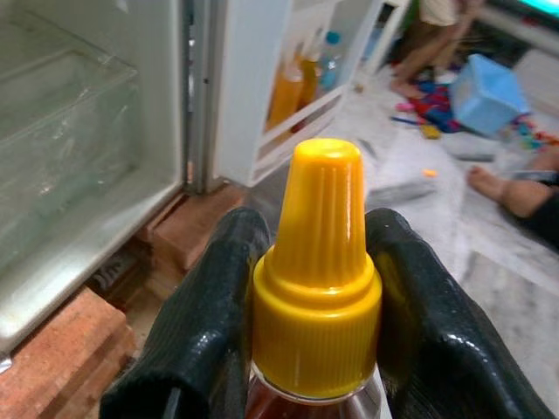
does the yellow cap located at [320, 209] exceed 5 in in distance from the camera
Answer yes or no.
no
Which sits further from the lens, the point at [31, 327] or the blue-capped bottle located at [327, 61]?
the blue-capped bottle located at [327, 61]
The point at [475, 236] nearer to the lens than the point at [198, 127]? Answer yes or no.
no
Can you tell if the point at [352, 201] is closer to the camera than the point at [264, 120]? Answer yes or no.
yes
